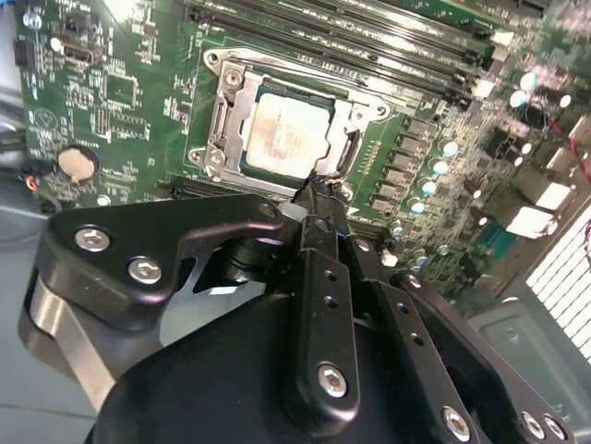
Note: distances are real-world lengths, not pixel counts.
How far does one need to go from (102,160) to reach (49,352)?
6.56 inches

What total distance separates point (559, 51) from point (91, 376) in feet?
0.79

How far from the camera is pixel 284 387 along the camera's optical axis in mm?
63

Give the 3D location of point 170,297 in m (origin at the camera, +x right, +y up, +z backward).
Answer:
(-0.023, -0.015, -0.069)

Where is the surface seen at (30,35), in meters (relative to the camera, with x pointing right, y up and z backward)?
(-0.131, 0.092, -0.180)

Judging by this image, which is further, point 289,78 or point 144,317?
point 289,78

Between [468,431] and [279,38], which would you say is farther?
[279,38]

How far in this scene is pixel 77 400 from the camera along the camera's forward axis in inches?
5.71

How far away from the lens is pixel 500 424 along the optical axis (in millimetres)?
79

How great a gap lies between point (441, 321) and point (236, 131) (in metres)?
0.14

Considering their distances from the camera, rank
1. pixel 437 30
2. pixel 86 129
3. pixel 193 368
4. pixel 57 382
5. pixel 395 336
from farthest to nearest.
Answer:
pixel 86 129 → pixel 437 30 → pixel 57 382 → pixel 395 336 → pixel 193 368

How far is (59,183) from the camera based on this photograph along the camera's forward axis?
225 millimetres

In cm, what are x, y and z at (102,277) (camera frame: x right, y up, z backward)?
(-3.4, -1.0, -6.4)

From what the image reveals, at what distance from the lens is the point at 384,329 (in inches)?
3.41

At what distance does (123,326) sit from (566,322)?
0.22m

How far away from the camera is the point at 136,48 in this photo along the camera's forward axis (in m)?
0.18

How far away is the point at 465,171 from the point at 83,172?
230 mm

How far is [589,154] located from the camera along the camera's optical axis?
0.20 meters

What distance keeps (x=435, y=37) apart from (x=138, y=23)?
0.15 m

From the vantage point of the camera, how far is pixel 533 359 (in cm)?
19.1

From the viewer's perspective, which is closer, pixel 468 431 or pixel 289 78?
pixel 468 431

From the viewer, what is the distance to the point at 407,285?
4.46 inches

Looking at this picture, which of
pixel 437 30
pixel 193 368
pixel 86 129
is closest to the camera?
pixel 193 368
